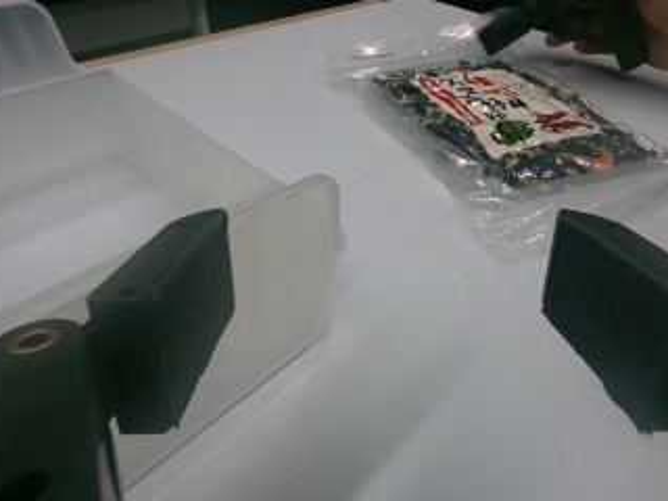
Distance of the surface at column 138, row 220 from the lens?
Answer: 0.263 m
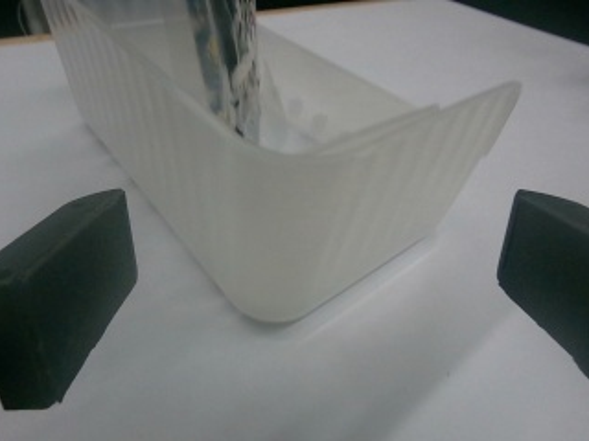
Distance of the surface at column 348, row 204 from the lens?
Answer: 0.131 m
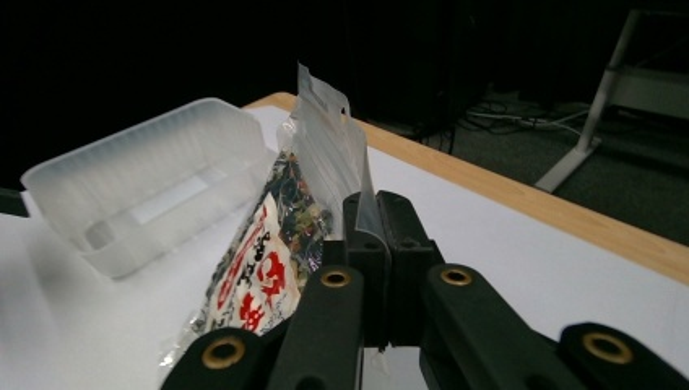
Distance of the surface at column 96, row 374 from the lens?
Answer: 0.292 m
